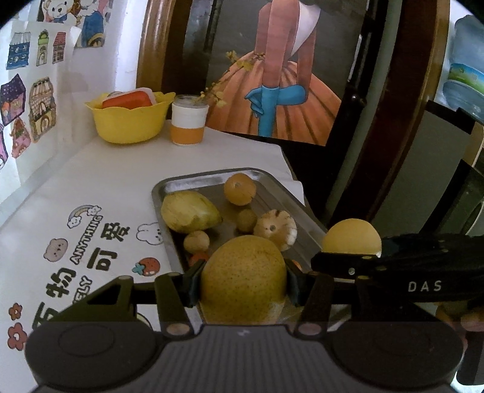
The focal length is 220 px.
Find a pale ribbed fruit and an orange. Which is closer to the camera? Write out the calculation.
Pale ribbed fruit: at (274, 227), depth ≈ 25.3 cm
Orange: at (240, 188), depth ≈ 31.5 cm
Compare the depths: 25.3 < 31.5
Closer to the camera: pale ribbed fruit
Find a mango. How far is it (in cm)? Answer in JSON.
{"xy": [188, 211], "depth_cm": 24.4}
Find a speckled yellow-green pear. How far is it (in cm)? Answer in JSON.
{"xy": [243, 276], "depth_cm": 10.7}
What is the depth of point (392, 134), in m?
0.708
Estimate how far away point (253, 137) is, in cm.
90.7
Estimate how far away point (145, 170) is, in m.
0.373
